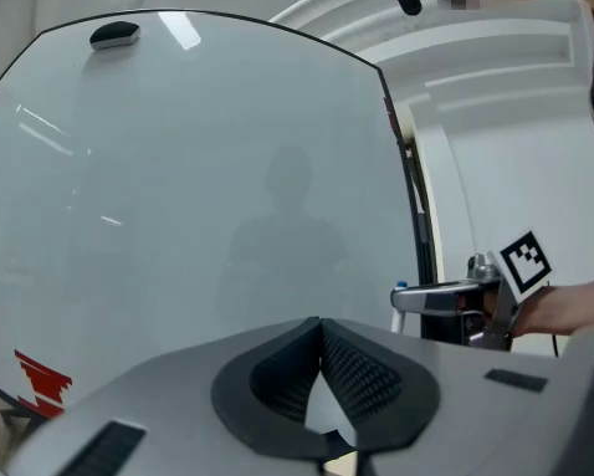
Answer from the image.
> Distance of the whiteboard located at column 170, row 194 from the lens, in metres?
Maybe 0.220 m.
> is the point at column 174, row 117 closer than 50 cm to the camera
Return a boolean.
True
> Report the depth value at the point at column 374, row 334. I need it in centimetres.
Close to 8.3 cm.
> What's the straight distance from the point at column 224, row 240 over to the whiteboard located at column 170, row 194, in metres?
Around 0.094 m, point to point.
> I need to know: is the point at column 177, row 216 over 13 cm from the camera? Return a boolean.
True
